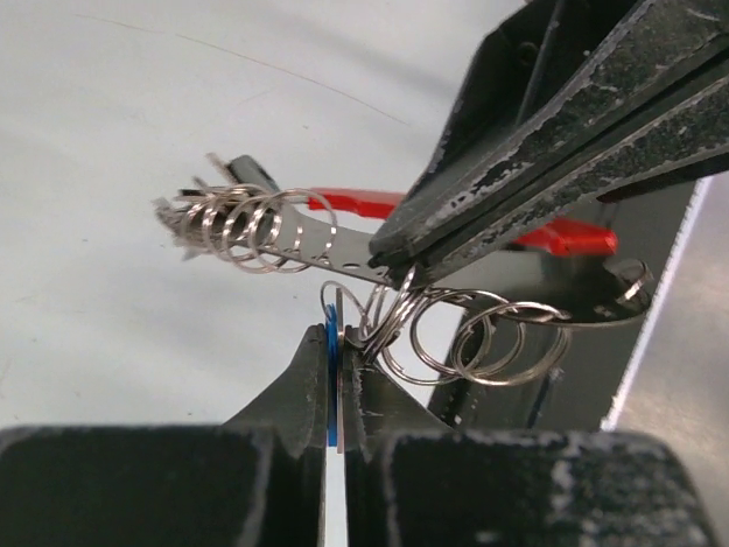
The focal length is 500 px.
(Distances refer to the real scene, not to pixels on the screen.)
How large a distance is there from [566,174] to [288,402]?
64 mm

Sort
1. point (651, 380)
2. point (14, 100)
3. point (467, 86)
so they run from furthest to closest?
1. point (651, 380)
2. point (14, 100)
3. point (467, 86)

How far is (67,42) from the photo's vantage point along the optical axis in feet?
1.185

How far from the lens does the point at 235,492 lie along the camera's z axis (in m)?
0.031

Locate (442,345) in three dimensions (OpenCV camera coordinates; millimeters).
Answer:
(62, 58, 404)

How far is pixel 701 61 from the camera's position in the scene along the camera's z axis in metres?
0.086

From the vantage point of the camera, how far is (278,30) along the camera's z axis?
1.250 ft

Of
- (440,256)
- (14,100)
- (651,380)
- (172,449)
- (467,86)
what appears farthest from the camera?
(651,380)

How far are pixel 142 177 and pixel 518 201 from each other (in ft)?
1.130

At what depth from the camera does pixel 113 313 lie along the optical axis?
14.54 inches

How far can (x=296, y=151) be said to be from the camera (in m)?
0.385

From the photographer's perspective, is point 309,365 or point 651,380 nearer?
point 309,365

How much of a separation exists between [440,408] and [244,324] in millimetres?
171

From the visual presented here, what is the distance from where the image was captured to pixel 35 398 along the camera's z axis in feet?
1.191

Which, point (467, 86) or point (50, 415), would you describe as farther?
point (50, 415)

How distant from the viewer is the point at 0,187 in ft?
1.171

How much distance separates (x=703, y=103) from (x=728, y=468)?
1.544 feet

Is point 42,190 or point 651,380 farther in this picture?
point 651,380

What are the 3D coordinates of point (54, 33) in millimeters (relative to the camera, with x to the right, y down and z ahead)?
(-230, -178, 360)

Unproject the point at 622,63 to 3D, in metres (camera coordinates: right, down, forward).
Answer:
(0.043, -0.035, 0.085)

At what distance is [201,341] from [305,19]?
0.260 meters

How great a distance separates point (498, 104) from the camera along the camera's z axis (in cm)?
12.8

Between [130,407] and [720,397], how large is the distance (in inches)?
18.98
